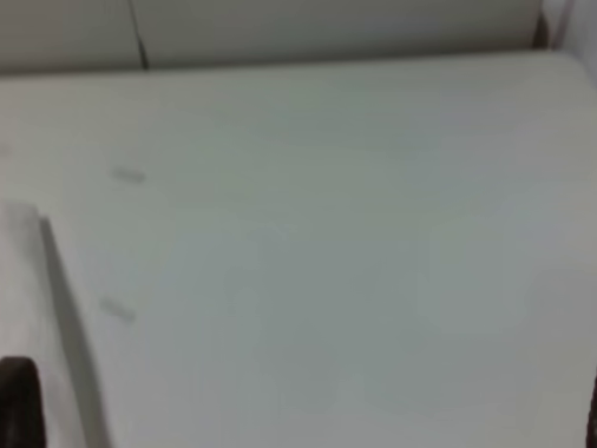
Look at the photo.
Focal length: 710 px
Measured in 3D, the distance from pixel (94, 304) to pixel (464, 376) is 25.7 centimetres.
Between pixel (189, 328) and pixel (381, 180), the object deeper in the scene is pixel (381, 180).
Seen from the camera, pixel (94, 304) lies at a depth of 50.5 centimetres.
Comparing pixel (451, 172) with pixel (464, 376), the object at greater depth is pixel (451, 172).
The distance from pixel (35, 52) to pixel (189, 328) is 34.9 centimetres.
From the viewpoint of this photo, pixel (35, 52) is 67.7 centimetres away.
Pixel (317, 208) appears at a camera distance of 57.7 centimetres.
